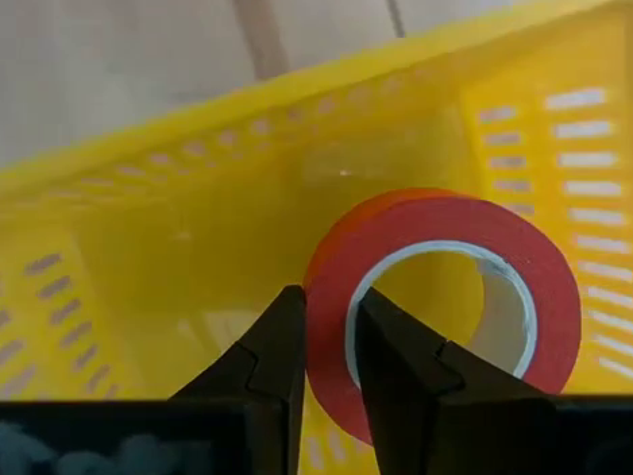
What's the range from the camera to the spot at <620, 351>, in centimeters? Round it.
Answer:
Roughly 11 cm.
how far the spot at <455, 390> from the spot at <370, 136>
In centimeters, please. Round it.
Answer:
9 cm or so.
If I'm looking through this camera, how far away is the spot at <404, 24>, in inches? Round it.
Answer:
Close to 5 in.
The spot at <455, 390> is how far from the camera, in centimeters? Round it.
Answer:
Its depth is about 6 cm.
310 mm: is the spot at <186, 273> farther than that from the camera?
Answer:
no
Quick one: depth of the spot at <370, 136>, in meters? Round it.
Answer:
That's 0.13 m.
